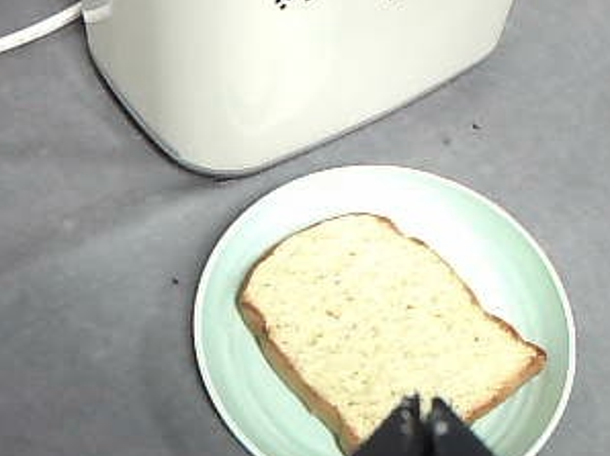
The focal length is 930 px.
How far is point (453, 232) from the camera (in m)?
0.534
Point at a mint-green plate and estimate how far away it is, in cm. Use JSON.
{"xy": [473, 234], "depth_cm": 53.3}
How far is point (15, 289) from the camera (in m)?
0.482
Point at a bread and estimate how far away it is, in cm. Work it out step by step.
Pixel: (355, 309)
Opposite edges: (301, 232), (439, 396)
Size in pixels = sqrt((439 - 301)^2 + (396 - 232)^2) = 214 px
Physical size ≈ 11.8 cm
Distance from the camera = focal length * physical size / size in pixels = 930 * 11.8 / 214 = 51.3 cm
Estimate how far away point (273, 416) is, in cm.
46.3
